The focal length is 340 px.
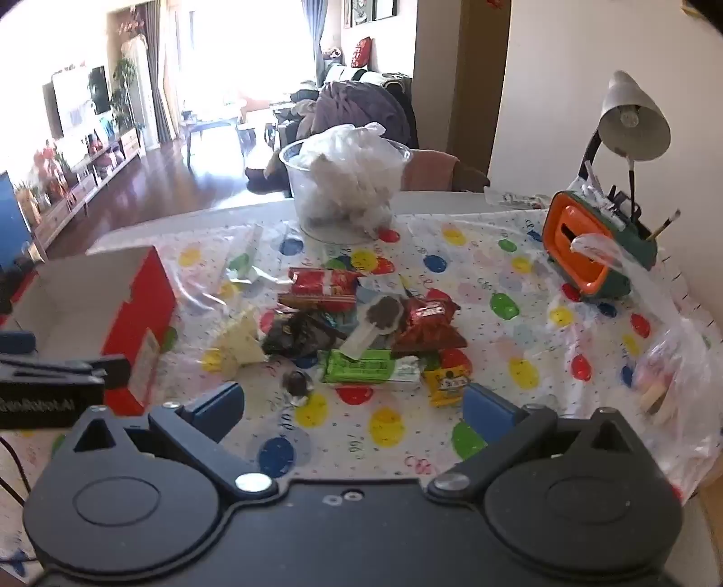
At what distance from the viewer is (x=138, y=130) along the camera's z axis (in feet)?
10.68

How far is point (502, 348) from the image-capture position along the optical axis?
0.42m

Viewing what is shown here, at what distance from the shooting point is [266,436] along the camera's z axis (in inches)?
12.93

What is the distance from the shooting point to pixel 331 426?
341 millimetres

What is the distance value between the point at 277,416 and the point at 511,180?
3.851 ft

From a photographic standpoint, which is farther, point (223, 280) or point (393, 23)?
point (393, 23)

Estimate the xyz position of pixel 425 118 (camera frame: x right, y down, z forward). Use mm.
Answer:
(471, -1264, 1959)

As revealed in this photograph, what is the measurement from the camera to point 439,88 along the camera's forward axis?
181.8 centimetres

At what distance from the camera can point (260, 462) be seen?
0.31 metres

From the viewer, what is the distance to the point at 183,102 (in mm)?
3624

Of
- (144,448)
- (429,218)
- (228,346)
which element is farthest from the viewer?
(429,218)

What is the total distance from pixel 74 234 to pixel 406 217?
9.910 ft

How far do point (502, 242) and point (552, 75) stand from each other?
693 mm

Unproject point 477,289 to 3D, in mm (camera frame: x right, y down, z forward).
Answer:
(191, -29, 504)

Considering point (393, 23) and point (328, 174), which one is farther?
point (393, 23)

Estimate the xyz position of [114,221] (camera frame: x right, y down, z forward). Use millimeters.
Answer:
(-2061, -736, 2272)

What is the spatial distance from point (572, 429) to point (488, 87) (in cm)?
252.1

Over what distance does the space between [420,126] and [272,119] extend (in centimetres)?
239.7

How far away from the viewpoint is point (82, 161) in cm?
226.6

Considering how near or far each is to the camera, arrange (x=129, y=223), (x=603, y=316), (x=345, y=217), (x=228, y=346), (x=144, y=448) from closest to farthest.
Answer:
(x=144, y=448) → (x=228, y=346) → (x=603, y=316) → (x=345, y=217) → (x=129, y=223)

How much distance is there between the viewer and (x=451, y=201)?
73.3cm

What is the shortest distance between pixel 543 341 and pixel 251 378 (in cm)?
39.2

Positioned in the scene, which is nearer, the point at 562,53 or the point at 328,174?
the point at 328,174
